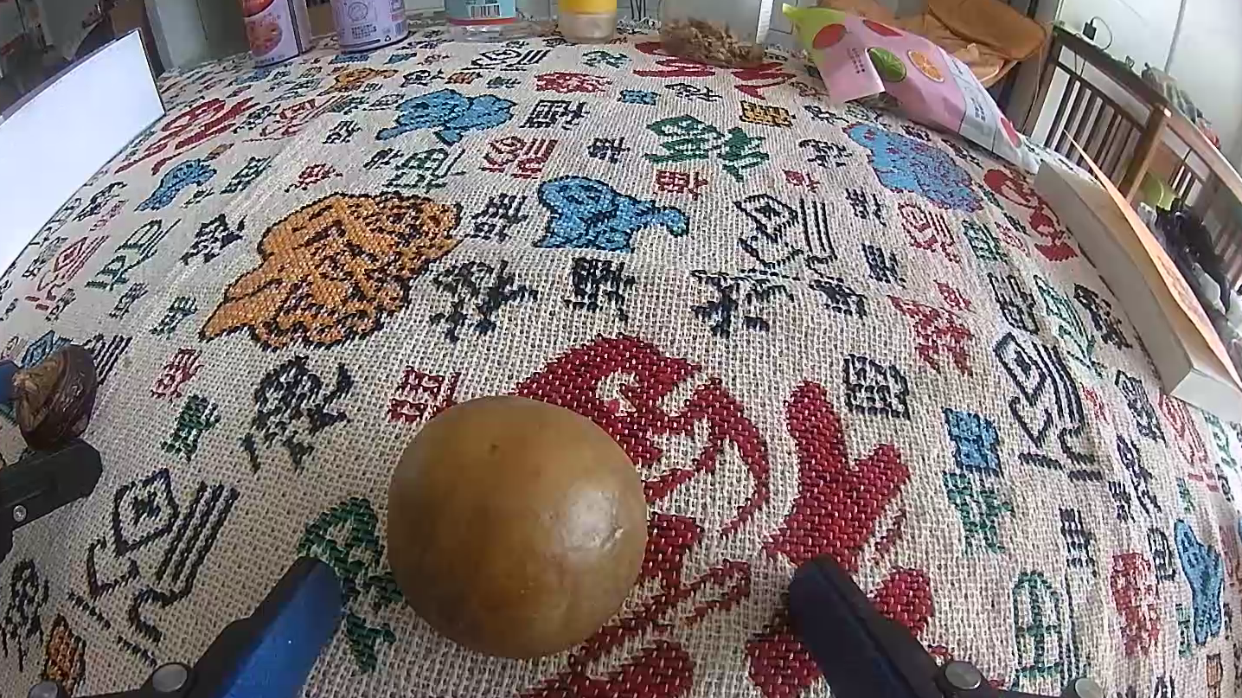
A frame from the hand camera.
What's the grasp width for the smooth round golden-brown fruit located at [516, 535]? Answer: 0.044 meters or so.
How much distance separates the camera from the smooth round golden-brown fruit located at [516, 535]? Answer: Roughly 0.078 meters.
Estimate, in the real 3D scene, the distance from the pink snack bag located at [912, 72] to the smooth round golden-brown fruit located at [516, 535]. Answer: Somewhere around 0.386 meters.
